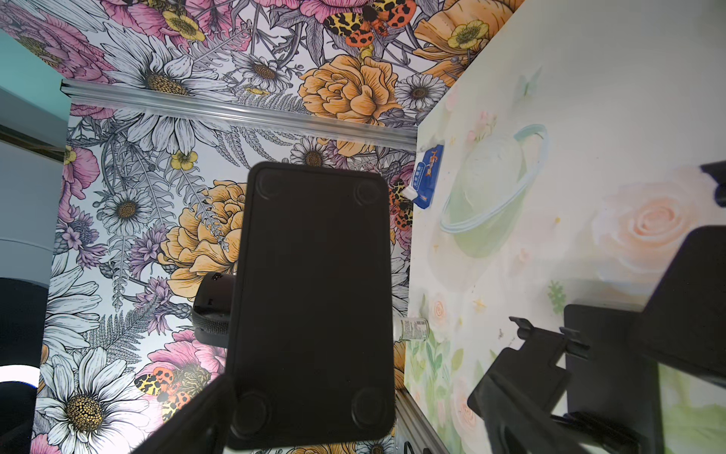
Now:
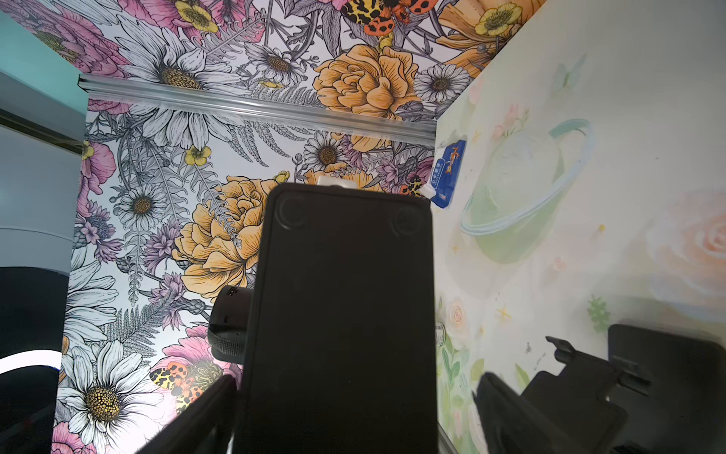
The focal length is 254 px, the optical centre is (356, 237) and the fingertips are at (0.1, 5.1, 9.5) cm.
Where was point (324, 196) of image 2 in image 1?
[298, 173]
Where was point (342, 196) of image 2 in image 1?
[313, 173]
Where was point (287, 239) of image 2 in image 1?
[266, 212]
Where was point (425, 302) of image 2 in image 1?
[383, 269]
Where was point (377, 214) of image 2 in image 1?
[343, 187]
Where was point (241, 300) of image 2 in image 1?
[225, 284]
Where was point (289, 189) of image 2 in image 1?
[267, 167]
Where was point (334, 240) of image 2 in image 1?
[308, 210]
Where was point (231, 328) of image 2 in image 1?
[215, 310]
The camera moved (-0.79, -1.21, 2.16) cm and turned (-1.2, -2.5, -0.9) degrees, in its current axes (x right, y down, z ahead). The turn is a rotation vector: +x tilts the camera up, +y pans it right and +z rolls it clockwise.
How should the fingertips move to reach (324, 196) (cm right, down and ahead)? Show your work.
In image 1: (298, 173)
Lens distortion: small, but non-square pixels can throw off triangulation
Depth: about 8.2 cm
Right of the camera = (x - centre x) * depth / focal length = (324 - 356) * 8.2 / 254 = -1.0 cm
Down from the camera = (y - centre y) * depth / focal length = (196 - 237) * 8.2 / 254 = -1.3 cm
Offset = (right, down, depth) - fingertips = (-1.0, -1.3, 8.2) - (0.1, 5.1, 9.5) = (-1.1, -6.4, -1.3) cm
If I closed now, would that point be between the fingertips? no
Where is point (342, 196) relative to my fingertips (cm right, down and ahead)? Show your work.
In image 1: (313, 173)
Lens distortion: small, but non-square pixels can throw off triangulation
Depth: about 8.2 cm
Right of the camera = (x - centre x) * depth / focal length = (342 - 356) * 8.2 / 254 = -0.5 cm
Down from the camera = (y - centre y) * depth / focal length = (196 - 237) * 8.2 / 254 = -1.3 cm
Offset = (right, down, depth) - fingertips = (-0.5, -1.3, 8.2) - (0.1, 5.1, 9.5) = (-0.6, -6.4, -1.3) cm
If I closed now, would that point be between the fingertips? no
